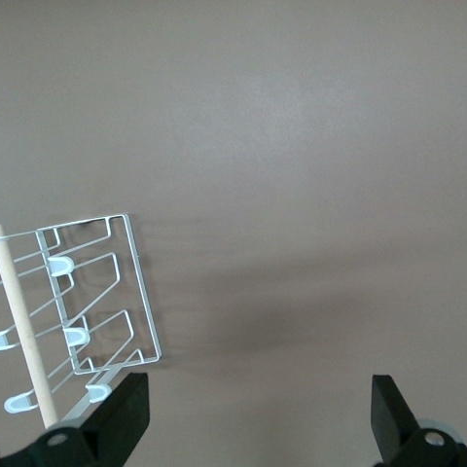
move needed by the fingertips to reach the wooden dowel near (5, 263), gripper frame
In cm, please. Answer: 26.7cm to the left, 1.9cm up and 20.7cm forward to get there.
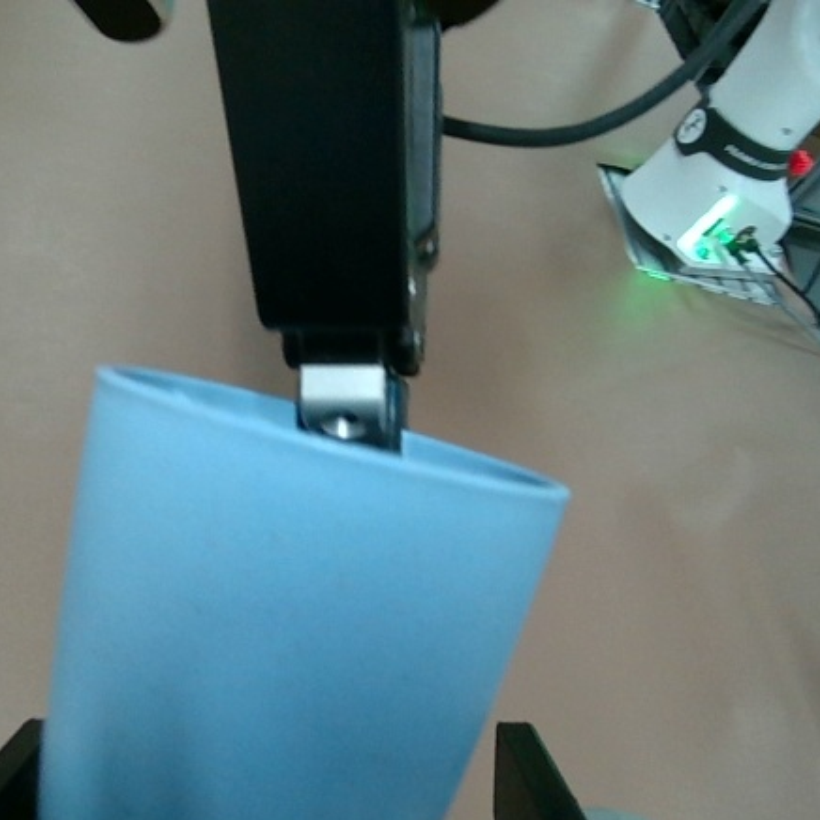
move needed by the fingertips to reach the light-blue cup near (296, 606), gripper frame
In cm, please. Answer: 0.5cm to the right, 4.5cm up and 5.1cm back to get there.
